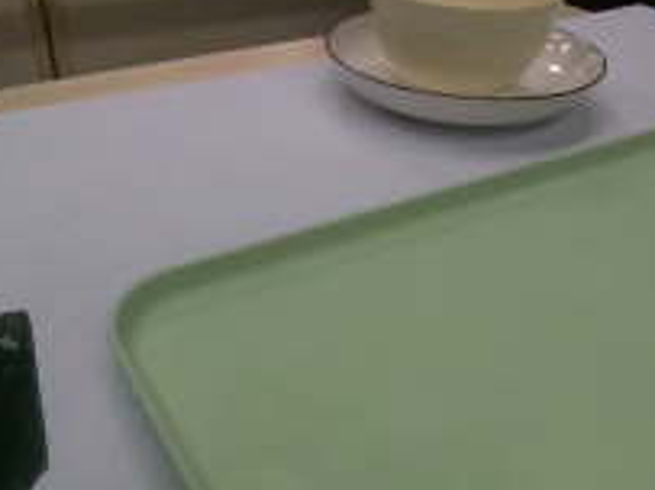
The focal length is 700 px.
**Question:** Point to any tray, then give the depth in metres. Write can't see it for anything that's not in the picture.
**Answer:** [521, 372], 0.256 meters

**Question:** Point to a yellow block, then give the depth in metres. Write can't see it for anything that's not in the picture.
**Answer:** can't see it

